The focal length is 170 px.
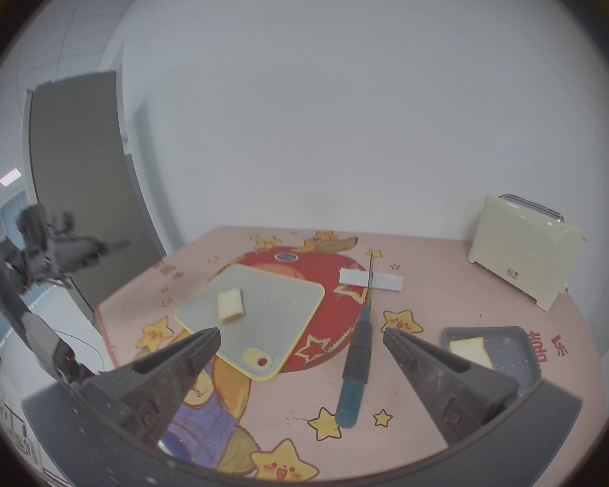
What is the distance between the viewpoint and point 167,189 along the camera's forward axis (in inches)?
25.41

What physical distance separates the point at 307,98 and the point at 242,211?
0.419m

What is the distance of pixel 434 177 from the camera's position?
0.409 m

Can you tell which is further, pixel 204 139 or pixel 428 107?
pixel 204 139

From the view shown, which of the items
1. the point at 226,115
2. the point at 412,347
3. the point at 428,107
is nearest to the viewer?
the point at 412,347

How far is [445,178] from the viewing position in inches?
15.75

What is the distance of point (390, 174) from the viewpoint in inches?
17.35

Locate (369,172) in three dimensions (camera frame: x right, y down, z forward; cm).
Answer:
(18.2, -20.0, 45.3)

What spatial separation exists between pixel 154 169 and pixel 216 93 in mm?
460

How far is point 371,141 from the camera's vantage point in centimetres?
42.6

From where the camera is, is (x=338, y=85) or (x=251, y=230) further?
(x=251, y=230)

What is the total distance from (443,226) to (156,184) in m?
1.153

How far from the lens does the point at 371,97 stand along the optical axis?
1.264ft

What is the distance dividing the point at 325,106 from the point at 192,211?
2.047 ft

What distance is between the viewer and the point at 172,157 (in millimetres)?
586

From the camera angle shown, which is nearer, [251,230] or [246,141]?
[246,141]

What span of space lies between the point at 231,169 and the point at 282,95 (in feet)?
0.959

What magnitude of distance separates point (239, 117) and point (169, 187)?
0.448 metres

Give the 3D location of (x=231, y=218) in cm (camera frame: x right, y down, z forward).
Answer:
(-26.2, -9.2, 60.5)

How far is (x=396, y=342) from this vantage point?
0.083 m

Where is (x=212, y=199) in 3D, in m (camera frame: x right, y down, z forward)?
(-0.347, -0.165, 0.603)

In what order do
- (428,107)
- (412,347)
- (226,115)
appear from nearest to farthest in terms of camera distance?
(412,347)
(428,107)
(226,115)

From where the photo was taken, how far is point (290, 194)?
1.729 feet
